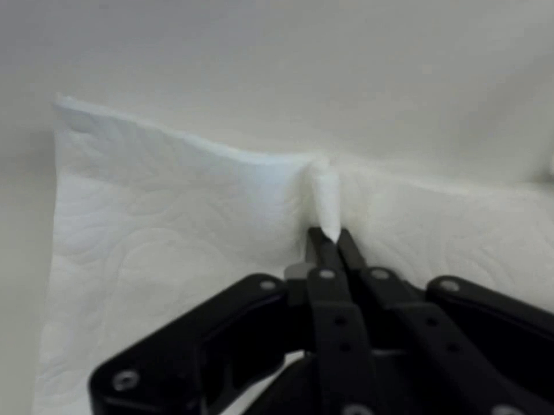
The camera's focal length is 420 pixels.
Camera distance of the paper towel at 154,230 (centimetres)?
Answer:
17.6 centimeters
is point 219,239 closer than 10 centimeters to the camera
True or false?
Answer:
false
How far would I have to move to get from the paper towel at 154,230 to point 219,239 in a straight line (centimetres)?
Answer:
2.9 centimeters
What's the depth to point 153,182 (centimetres)?
Answer:
17.3 centimeters
From point 329,388, how far is point 172,46 (centimetres)?
Answer:
13.9 centimeters
For this image, determine the depth of point 279,275. Report lengths in centimetres.
Answer:
17.4 centimeters
